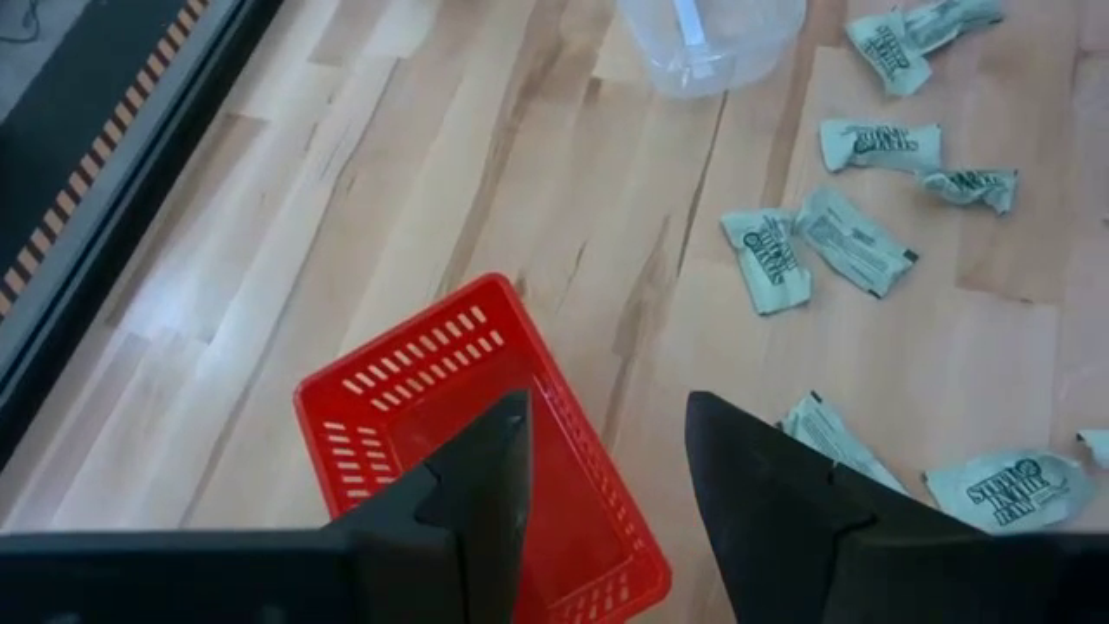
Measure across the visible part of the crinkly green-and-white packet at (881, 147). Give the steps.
Actual size ≈ 2.5 cm
Edges: (881, 123), (881, 167)
Apparent size = 167 - 123 = 44 px
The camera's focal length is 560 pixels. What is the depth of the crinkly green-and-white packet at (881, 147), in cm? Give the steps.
Distance = focal length × actual size / apparent size = 560 × 2.5 / 44 = 31.8 cm
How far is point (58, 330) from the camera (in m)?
0.351
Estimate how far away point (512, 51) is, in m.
0.381
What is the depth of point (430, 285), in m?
0.329
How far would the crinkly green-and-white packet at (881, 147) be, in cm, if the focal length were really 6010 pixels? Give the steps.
Distance = focal length × actual size / apparent size = 6010 × 2.5 / 44 = 341.5 cm
